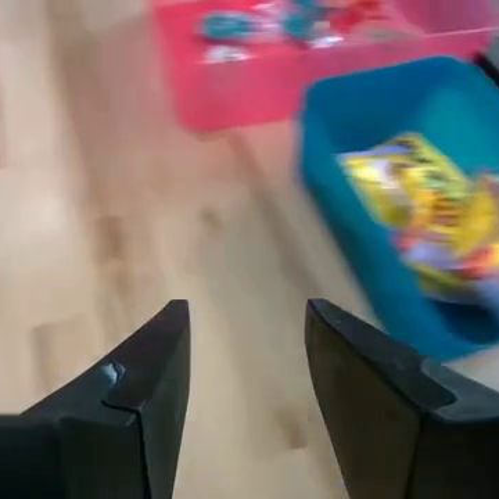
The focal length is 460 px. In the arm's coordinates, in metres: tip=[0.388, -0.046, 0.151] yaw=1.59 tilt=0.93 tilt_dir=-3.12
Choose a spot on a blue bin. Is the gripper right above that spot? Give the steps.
Blue bin: at (352, 247)
Where the gripper would land: (235, 442)
Offset right in the image ≈ 0.071 m
Offset up in the image ≈ 0.106 m
Image right, in the arm's axes = (cos(yaw), sin(yaw)) = (cos(1.59), sin(1.59)) = (-0.019, 1.000)
Image up, in the arm's axes = (-sin(yaw), cos(yaw)) = (-1.000, -0.019)
Move = offset right * image right + offset up * image up = 0.071 * (-0.019, 1.000) + 0.106 * (-1.000, -0.019) = (-0.107, 0.069) m
Goal = tip + move = (0.388, -0.046) + (-0.107, 0.069) = (0.281, 0.023) m
Length of the move = sqrt((-0.107)^2 + 0.069^2) = 0.127 m
Lined up (within 0.02 m)? 0.127 >= 0.02, so no
